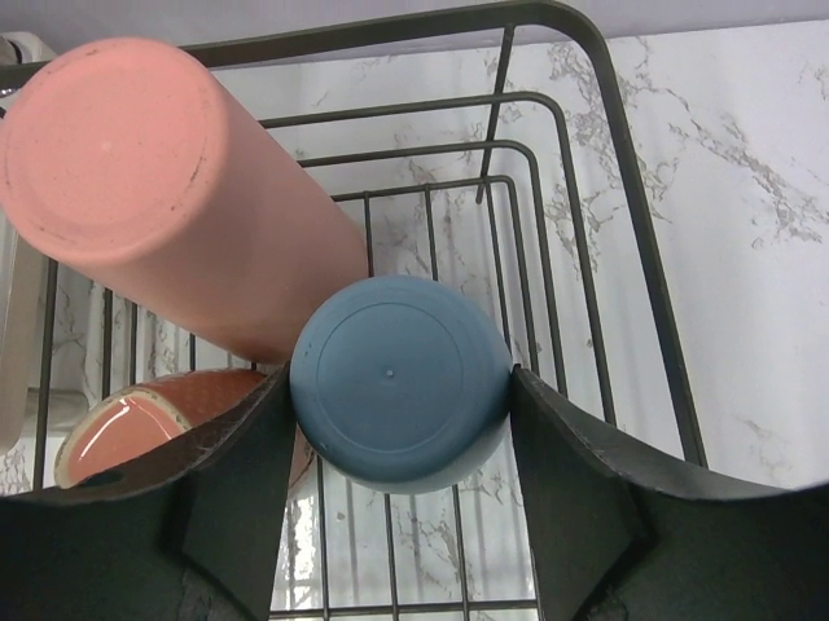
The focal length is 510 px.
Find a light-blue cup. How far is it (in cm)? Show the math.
Pixel: (402, 368)
Edge pixels: (290, 374), (506, 394)
Apparent size = sqrt((506 - 290)^2 + (394 - 374)^2) = 217 px
True size ≈ 5.6 cm
Distance from the camera = focal length * true size / apparent size = 510 * 5.6 / 217 = 13.2 cm
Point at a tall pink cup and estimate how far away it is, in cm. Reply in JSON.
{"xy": [143, 177], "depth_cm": 11.8}
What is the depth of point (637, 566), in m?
0.066
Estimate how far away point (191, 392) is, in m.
0.159
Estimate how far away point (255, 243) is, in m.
0.141
